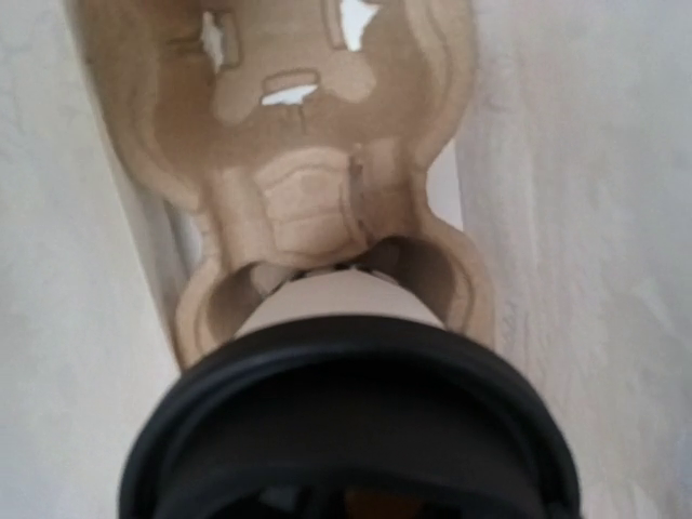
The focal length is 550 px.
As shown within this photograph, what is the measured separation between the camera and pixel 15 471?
201 millimetres

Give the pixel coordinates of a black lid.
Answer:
[346, 433]

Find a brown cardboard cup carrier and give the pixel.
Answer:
(314, 162)
